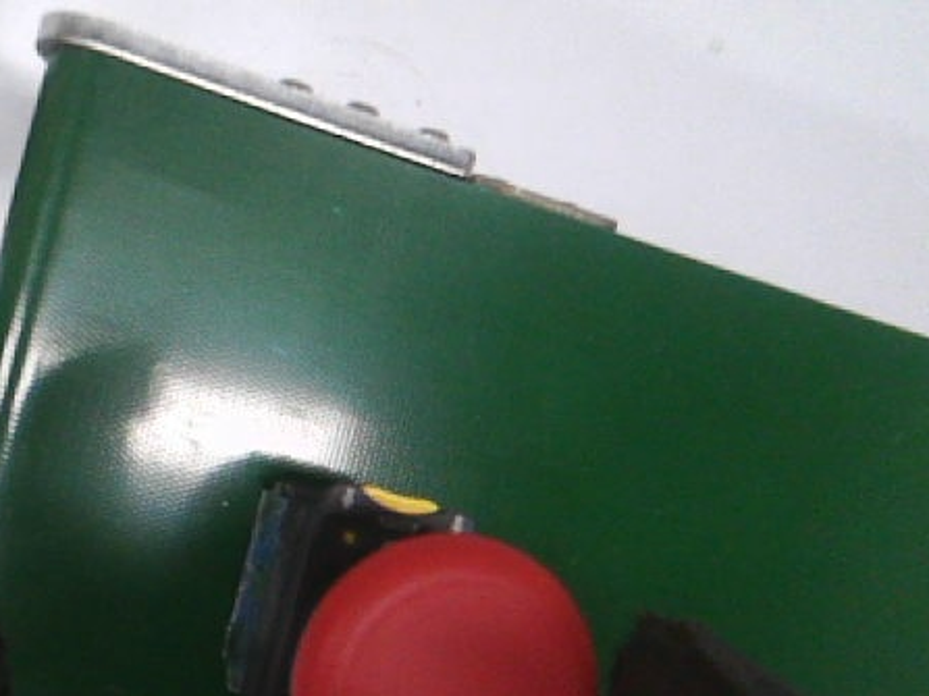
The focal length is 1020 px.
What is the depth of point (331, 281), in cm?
19.1
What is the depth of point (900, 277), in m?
0.295
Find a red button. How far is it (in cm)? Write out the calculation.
Position in the image: (445, 663)
Opposite edges: (292, 694), (595, 694)
Span in the image = 595 − 292 = 303 px
Physical span ≈ 3.9 cm
Depth = focal length × physical span ÷ span in the image = 1020 × 3.9 ÷ 303 = 13.1 cm
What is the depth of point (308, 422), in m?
0.192
